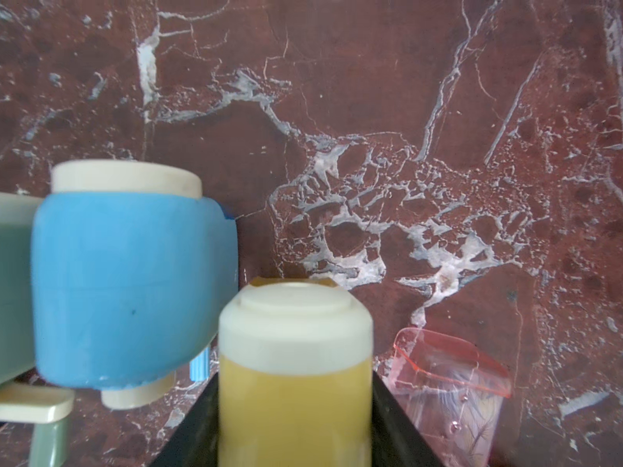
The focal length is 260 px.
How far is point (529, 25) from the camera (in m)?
0.16
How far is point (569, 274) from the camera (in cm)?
16.5
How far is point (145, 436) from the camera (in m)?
0.16
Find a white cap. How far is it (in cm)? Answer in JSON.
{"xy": [293, 328], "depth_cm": 6.9}
